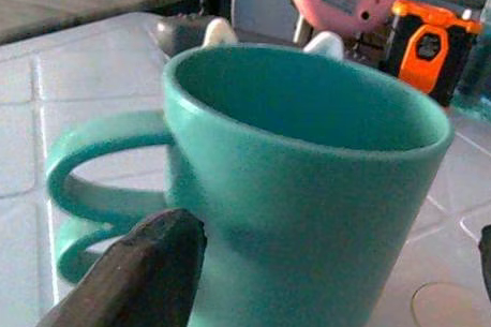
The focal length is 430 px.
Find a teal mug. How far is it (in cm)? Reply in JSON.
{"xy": [300, 196], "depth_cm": 9.7}
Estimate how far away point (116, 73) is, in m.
0.336
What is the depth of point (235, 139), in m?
0.094
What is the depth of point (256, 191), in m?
0.099
